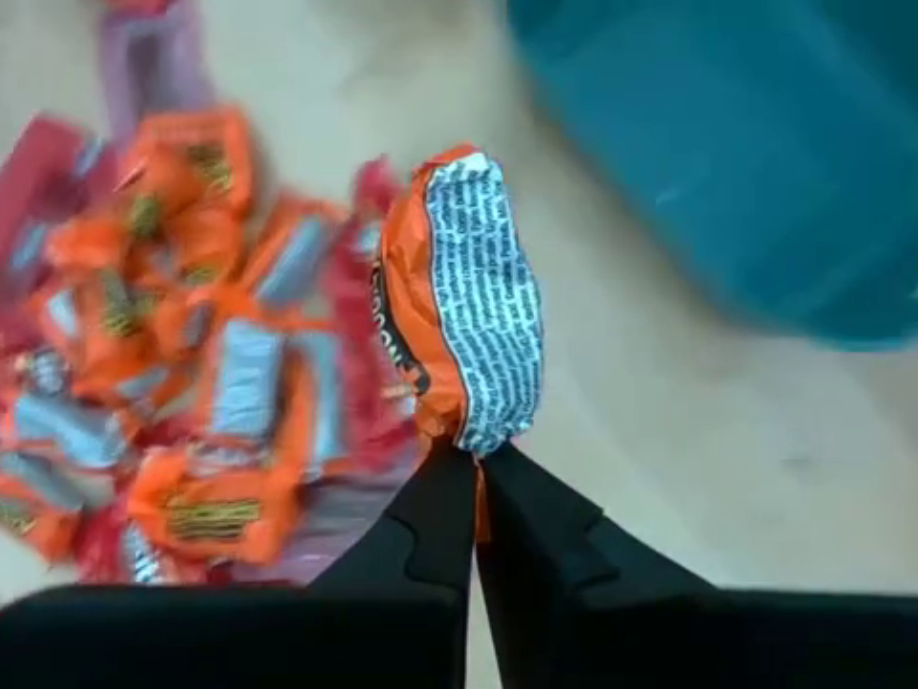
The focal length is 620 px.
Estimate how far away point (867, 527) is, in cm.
25.3
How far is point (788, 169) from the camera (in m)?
0.266
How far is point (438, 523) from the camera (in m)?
0.072
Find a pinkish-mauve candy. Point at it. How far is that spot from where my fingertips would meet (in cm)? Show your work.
Where the fingertips would meet: pixel (475, 454), depth ≈ 10.9 cm
Pinkish-mauve candy: pixel (153, 79), depth ≈ 31.2 cm
Forward = object depth - fingertip depth = 31.2 - 10.9 = 20.3 cm
Right of the fingertips ≈ -14.3 cm
Down from the fingertips ≈ -15.5 cm
Distance = √(forward² + right² + down²) = √(20.3² + (-14.3)² + (-15.5)²) = 29.3 cm
